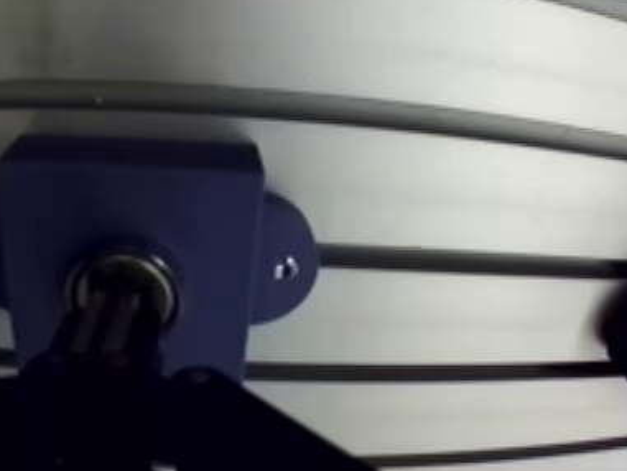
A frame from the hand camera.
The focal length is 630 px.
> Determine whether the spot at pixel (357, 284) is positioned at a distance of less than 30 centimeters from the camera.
yes
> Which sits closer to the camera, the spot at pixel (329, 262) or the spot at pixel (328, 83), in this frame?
The closer one is the spot at pixel (328, 83).
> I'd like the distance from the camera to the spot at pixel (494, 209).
The depth is 21.7 centimeters.
